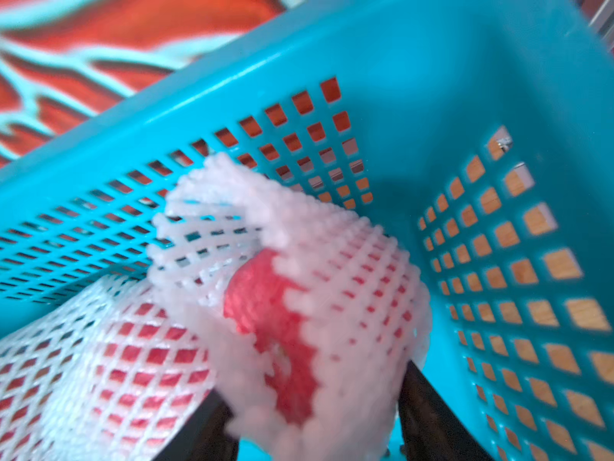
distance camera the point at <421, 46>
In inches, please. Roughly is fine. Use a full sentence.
The point at <421, 46> appears at a camera distance of 3 in.

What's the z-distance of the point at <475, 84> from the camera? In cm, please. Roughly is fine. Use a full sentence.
The camera sees the point at <475, 84> at a depth of 8 cm.

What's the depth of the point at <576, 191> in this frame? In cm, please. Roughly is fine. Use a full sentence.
The point at <576, 191> is at a depth of 6 cm.

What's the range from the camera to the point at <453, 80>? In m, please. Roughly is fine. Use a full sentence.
The distance between the lens and the point at <453, 80> is 0.08 m.

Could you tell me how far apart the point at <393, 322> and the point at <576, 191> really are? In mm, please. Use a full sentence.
A string stretched from the point at <393, 322> to the point at <576, 191> would measure 59 mm.

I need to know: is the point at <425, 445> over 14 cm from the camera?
No

